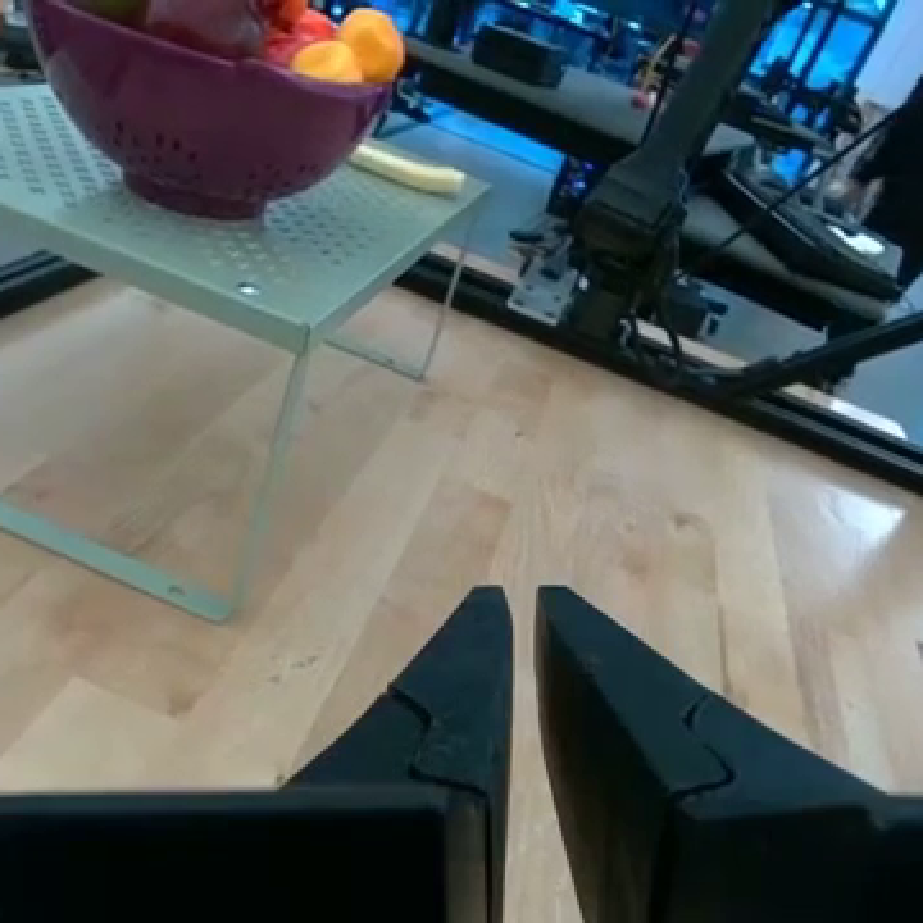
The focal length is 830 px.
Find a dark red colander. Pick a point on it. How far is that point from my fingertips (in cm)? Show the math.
Where the fingertips would meet: pixel (516, 615), depth ≈ 11.0 cm
Dark red colander: pixel (216, 139), depth ≈ 30.8 cm
Forward = object depth − fingertip depth = 30.8 − 11.0 = 19.8 cm
Right of the fingertips ≈ -9.3 cm
Down from the fingertips ≈ -14.2 cm
Total distance = √(forward² + right² + down²) = √(19.8² + (-9.3)² + (-14.2)²) = 26.1 cm
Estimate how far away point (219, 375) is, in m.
0.548
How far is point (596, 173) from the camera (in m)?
1.136
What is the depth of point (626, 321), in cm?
76.5
